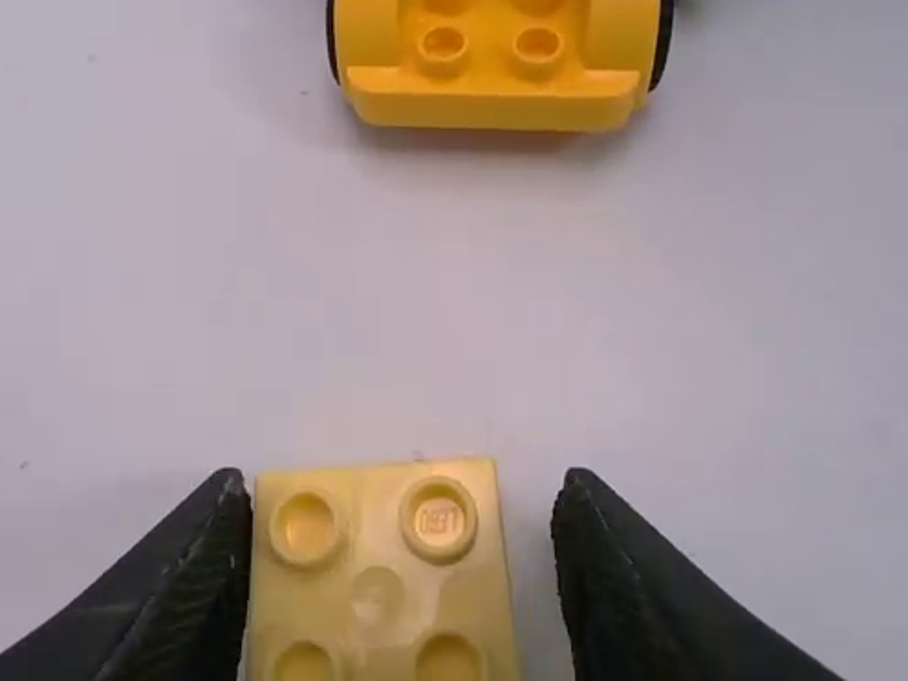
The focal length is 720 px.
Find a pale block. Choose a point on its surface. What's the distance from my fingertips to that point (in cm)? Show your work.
Where the fingertips would meet: pixel (400, 508), depth ≈ 9.5 cm
Pale block: pixel (378, 599), depth ≈ 8.5 cm
Ahead = object depth - fingertip depth = 8.5 - 9.5 = -1.0 cm
Right of the fingertips ≈ -0.3 cm
Down from the fingertips ≈ 0.8 cm
Distance = sqrt(ahead^2 + right^2 + down^2) = sqrt((-1.0)^2 + (-0.3)^2 + 0.8^2) = 1.3 cm
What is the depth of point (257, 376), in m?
0.123
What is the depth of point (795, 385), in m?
0.113
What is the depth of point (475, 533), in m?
0.087
